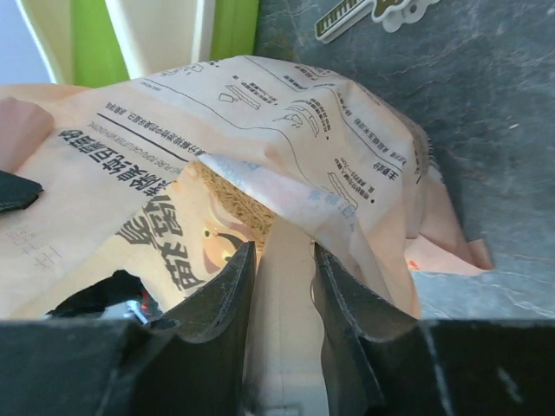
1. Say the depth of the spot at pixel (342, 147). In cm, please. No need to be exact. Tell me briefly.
The distance from the camera to the spot at pixel (342, 147) is 19cm.
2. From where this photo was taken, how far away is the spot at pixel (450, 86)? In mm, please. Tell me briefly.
In this image, the depth of the spot at pixel (450, 86) is roughly 241mm.
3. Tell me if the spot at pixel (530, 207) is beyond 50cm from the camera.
no
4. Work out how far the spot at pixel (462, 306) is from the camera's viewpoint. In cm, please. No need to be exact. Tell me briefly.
Relative to the camera, the spot at pixel (462, 306) sits at a depth of 25cm.
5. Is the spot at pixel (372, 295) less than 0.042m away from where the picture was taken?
no
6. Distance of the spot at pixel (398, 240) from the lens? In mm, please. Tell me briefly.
From where the picture was taken, the spot at pixel (398, 240) is about 181mm away.
